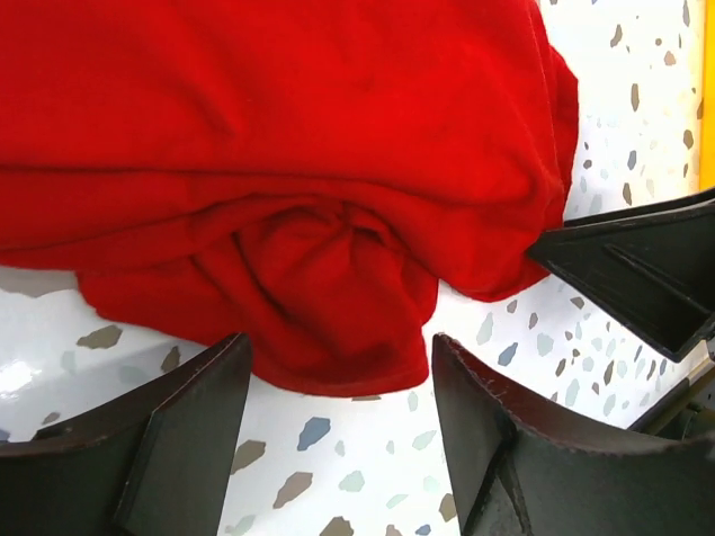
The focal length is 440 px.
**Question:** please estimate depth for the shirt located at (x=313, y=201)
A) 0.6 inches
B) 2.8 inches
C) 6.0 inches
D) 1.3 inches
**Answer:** C

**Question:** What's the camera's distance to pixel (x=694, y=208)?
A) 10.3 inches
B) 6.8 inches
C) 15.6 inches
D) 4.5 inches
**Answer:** B

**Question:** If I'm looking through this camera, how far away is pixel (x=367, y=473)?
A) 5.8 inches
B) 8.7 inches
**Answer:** B

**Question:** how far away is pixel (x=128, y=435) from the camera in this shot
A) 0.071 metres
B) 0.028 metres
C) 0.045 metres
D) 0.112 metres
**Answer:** A

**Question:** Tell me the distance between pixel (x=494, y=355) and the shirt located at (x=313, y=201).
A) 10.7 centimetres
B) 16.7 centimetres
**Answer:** B

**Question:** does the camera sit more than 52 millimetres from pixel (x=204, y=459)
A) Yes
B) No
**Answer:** A

